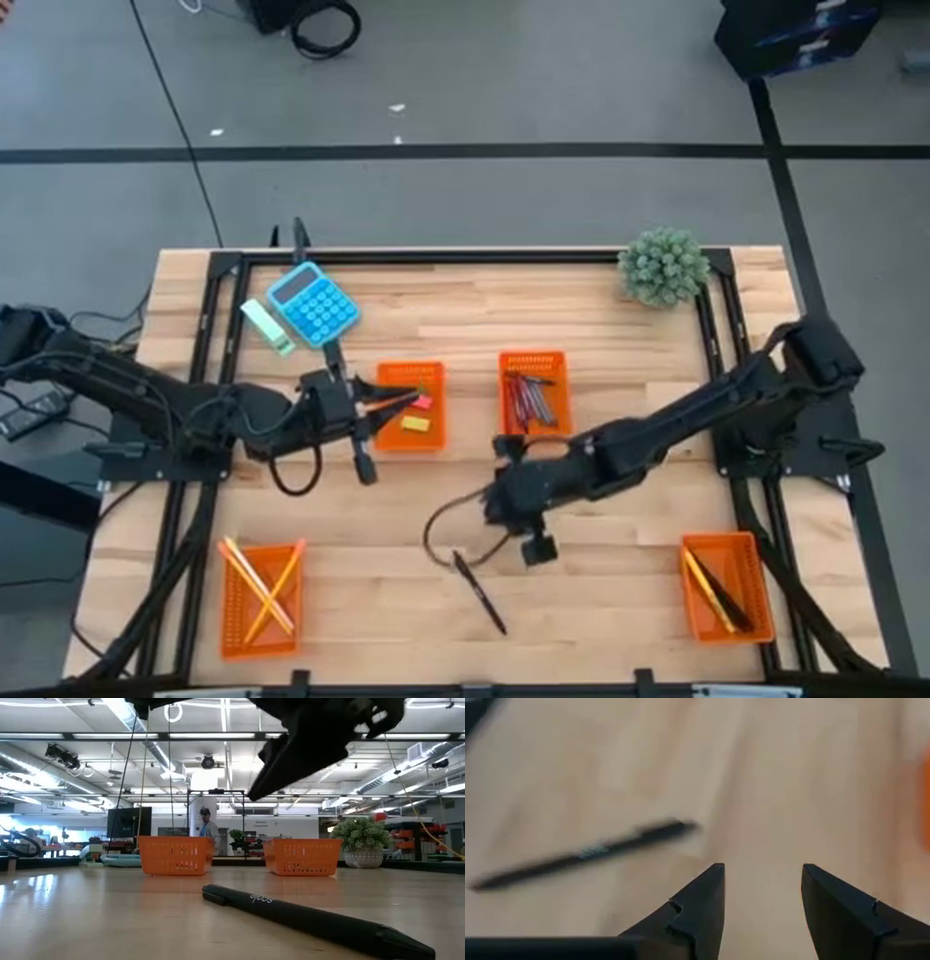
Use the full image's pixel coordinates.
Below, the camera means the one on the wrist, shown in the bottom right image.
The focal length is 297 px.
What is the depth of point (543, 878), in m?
0.188
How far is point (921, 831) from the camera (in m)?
0.218
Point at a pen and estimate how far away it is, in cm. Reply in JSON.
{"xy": [587, 853], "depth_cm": 19.3}
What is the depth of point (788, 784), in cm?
22.6
